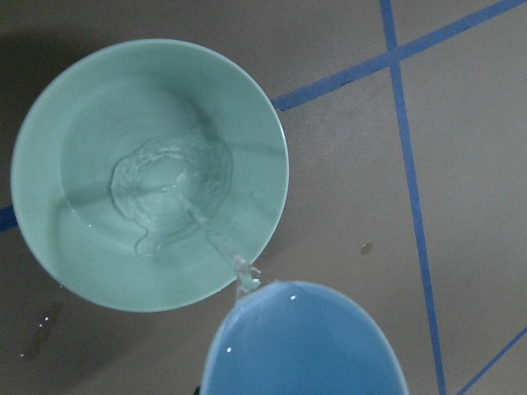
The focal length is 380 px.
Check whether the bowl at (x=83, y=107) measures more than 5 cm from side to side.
Yes.
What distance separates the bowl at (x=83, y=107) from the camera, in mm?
Roughly 177 mm.
